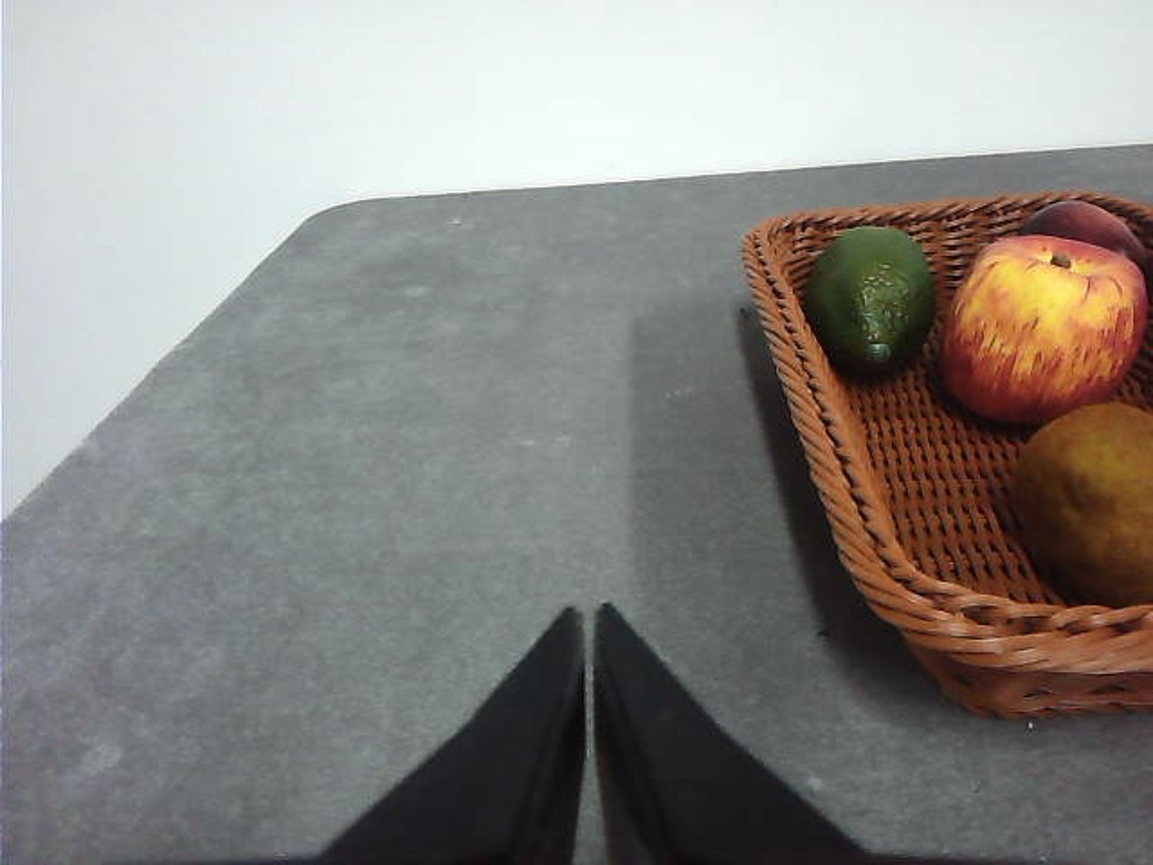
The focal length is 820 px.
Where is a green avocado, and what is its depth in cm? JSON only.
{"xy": [869, 294], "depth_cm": 34.8}
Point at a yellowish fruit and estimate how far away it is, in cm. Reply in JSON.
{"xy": [1087, 503], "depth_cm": 24.3}
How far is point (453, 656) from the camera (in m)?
0.271
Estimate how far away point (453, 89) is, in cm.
67.1
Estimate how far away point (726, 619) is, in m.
0.275
